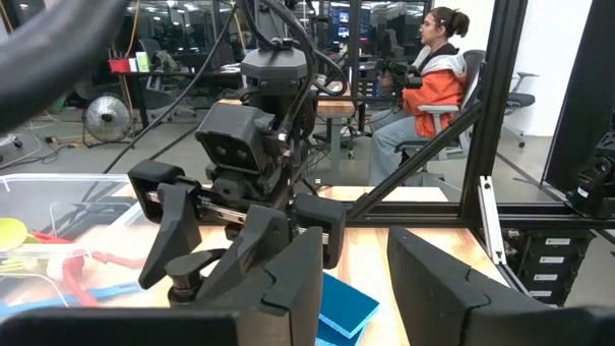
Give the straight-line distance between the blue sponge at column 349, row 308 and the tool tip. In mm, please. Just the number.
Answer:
321
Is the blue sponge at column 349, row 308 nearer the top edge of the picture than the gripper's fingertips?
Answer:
no
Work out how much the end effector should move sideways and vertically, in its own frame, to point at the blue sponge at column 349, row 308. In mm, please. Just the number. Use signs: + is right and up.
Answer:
(15, -223)
